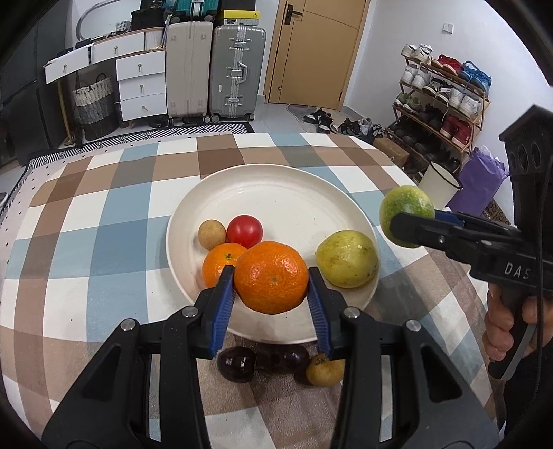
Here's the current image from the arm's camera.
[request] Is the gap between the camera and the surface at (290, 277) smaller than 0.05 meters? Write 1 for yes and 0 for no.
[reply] 0
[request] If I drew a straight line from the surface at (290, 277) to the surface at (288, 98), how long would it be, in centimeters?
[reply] ~276.9 centimeters
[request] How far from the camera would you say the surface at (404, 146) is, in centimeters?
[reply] ~159.2 centimeters
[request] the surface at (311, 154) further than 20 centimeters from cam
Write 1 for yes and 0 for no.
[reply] 1
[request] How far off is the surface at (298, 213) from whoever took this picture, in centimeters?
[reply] ~29.4 centimeters
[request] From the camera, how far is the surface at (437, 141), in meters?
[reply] ~1.396 meters
